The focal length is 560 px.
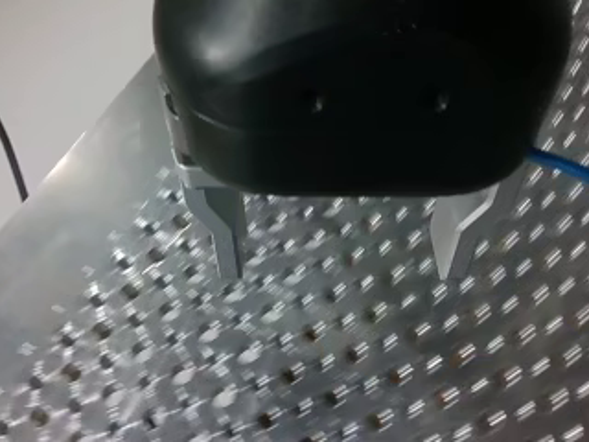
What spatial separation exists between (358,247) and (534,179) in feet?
0.320

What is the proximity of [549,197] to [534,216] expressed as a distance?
0.014 m

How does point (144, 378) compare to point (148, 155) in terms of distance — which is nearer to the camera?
point (144, 378)

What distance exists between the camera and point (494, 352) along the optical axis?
0.236 meters

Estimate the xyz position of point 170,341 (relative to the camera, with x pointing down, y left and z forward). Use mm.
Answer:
(52, 53, 239)

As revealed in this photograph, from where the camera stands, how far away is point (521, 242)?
262 millimetres

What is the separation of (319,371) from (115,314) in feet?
0.303

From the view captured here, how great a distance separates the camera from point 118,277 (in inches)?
9.95

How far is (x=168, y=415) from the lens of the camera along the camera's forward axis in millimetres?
224

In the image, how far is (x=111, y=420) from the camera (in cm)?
22.3

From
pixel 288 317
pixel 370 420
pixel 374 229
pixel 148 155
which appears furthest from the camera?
pixel 148 155

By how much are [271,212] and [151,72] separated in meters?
0.112

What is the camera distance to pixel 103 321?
243 mm

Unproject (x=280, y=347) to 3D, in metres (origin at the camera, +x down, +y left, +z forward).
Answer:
(0.054, 0.006, 0.237)

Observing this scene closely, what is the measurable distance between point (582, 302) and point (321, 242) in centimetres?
11.9

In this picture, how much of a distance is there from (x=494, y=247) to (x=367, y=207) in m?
0.062

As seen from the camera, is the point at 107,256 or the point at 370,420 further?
the point at 107,256

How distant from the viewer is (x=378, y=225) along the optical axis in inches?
10.46

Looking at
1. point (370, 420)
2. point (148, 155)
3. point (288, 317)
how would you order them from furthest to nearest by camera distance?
point (148, 155) > point (288, 317) > point (370, 420)

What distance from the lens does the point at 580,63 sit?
31.6 cm

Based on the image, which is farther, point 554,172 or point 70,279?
point 554,172

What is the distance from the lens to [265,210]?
0.269 meters

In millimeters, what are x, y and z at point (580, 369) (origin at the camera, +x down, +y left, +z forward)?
(62, -120, 233)
